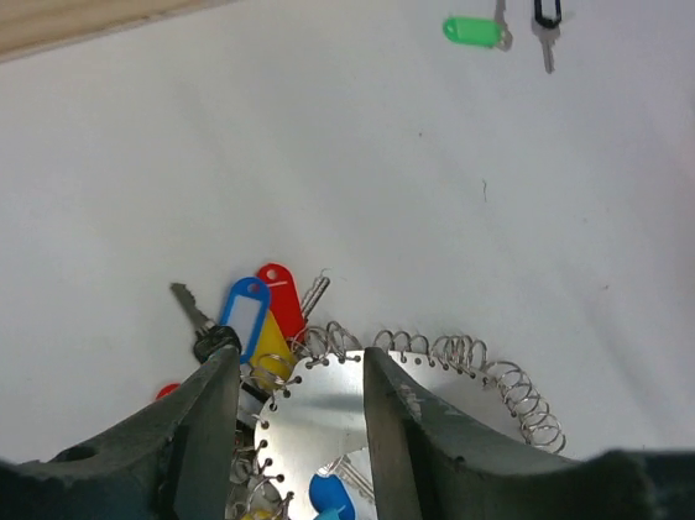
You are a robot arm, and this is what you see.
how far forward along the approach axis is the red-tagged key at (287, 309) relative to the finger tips Approx. 83 mm.
